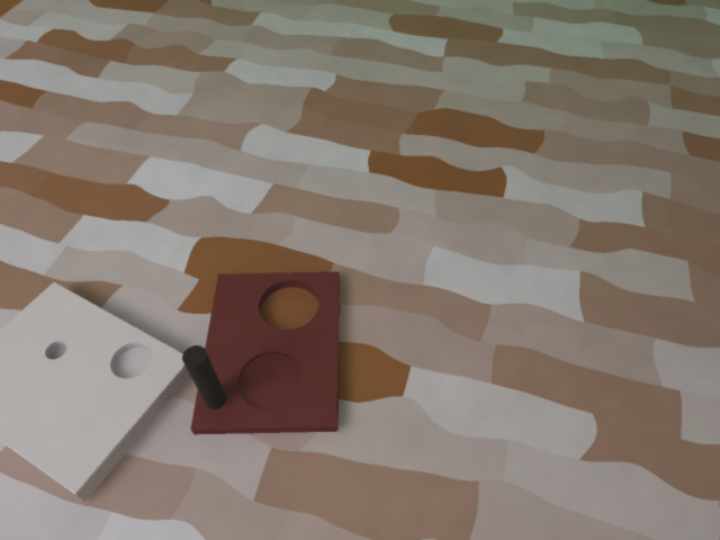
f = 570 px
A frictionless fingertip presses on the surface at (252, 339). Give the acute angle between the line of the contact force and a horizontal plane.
90 deg
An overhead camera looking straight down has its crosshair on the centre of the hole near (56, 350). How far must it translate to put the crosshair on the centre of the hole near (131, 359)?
6.3 cm
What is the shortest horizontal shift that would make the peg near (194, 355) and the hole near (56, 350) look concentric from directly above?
13.7 cm
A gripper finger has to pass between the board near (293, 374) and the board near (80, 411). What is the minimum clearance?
0.7 cm
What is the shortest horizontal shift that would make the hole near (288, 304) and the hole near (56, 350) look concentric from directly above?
18.6 cm
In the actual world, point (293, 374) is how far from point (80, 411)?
15.6 cm
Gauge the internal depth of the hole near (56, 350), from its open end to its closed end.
0.9 cm
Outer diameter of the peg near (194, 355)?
1.6 cm
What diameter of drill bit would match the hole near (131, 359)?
3.2 cm
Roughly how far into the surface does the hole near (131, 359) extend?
0.8 cm
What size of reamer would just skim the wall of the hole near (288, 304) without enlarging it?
5.1 cm
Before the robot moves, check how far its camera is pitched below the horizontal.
52 deg
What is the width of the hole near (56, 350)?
1.7 cm
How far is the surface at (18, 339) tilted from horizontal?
0 deg
